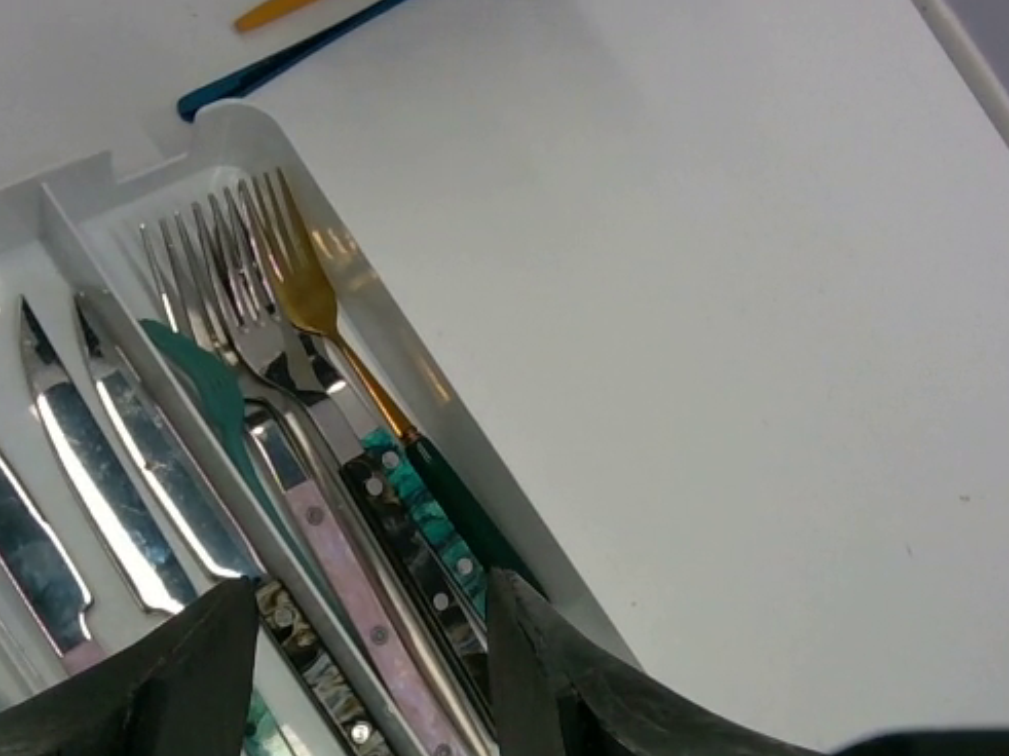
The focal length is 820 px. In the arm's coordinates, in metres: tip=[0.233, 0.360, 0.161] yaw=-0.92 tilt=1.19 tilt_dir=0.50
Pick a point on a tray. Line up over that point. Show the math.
Tray: at (348, 247)
Spot straight below the gripper: (256, 654)
Gap right in the image ≈ 0.022 m
Gap up in the image ≈ 0.136 m
Image right, in the arm's axes = (cos(yaw), sin(yaw)) = (cos(-0.92), sin(-0.92)) = (0.606, -0.796)
Image up, in the arm's axes = (-sin(yaw), cos(yaw)) = (0.796, 0.606)
Move = gap right × image right + gap up × image up = 0.022 × (0.606, -0.796) + 0.136 × (0.796, 0.606) = (0.122, 0.065) m
Goal = tip + move = (0.233, 0.360) + (0.122, 0.065) = (0.355, 0.425) m
Length of the move = √(0.122² + 0.065²) = 0.138 m
Already lined up (within 0.02 m)? 0.138 ≥ 0.02, so no
